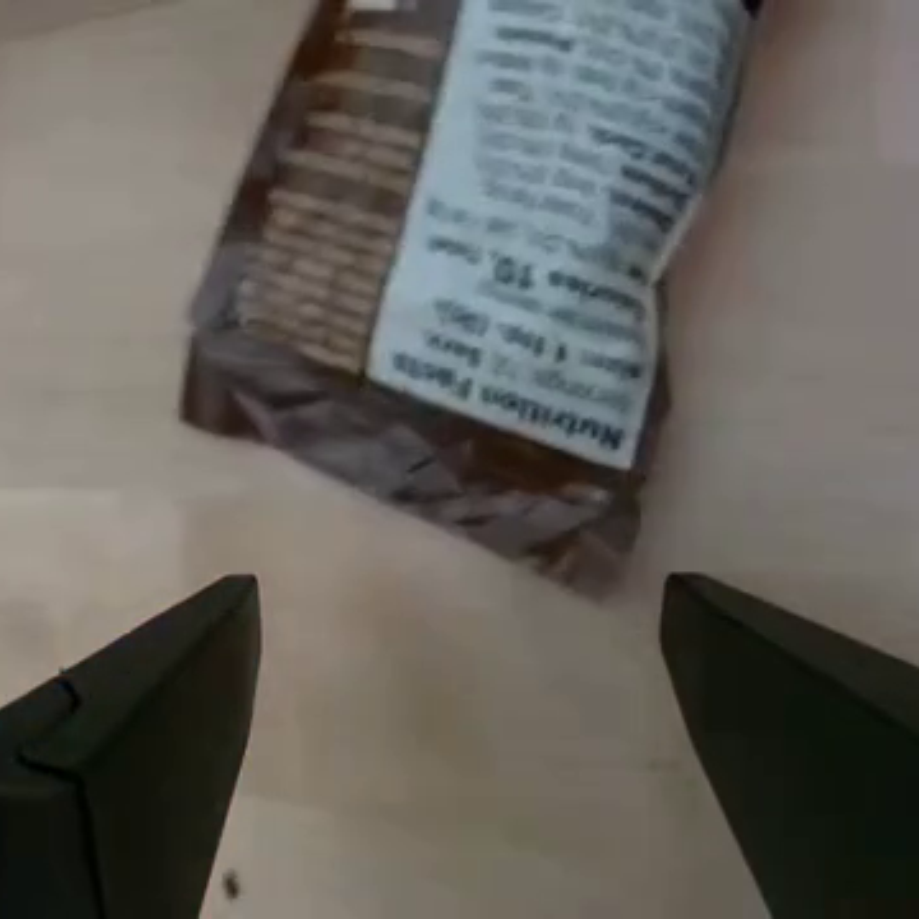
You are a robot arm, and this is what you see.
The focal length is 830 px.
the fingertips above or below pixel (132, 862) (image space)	above
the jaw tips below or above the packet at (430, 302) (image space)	below
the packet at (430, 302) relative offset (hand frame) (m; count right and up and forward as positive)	[0.00, 0.04, 0.02]
